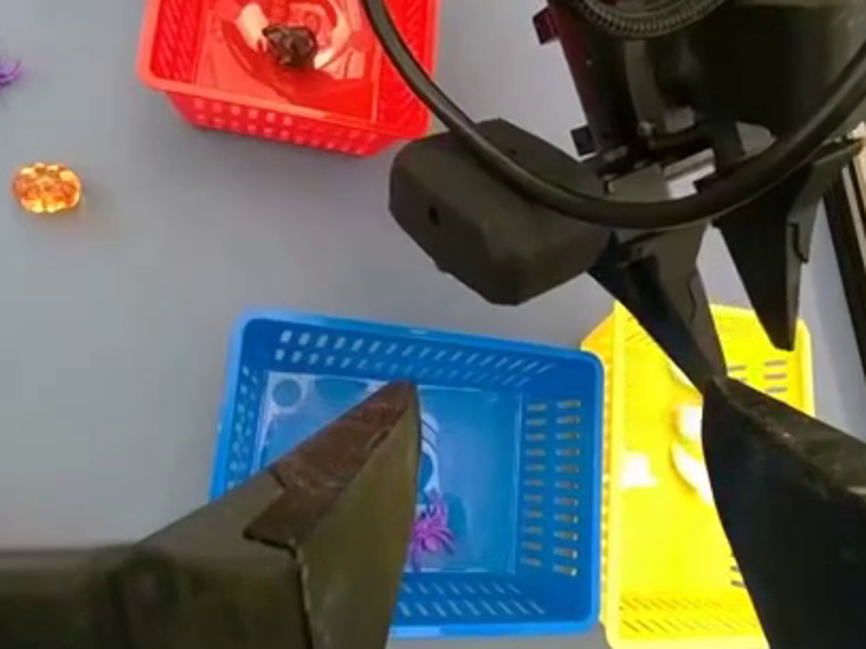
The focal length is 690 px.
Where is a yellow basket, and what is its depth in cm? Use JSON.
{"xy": [675, 603], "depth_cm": 33.9}
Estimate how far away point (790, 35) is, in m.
0.167
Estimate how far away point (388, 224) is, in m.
0.340
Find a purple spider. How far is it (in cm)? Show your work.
Pixel: (435, 539)
Edges: (431, 494), (431, 554)
Size in pixels = 554 - 494 = 60 px
Physical size ~ 2.6 cm
Distance = focal length * physical size / size in pixels = 690 * 2.6 / 60 = 29.9 cm
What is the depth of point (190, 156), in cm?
31.1
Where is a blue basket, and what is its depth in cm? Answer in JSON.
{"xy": [509, 475], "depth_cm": 33.2}
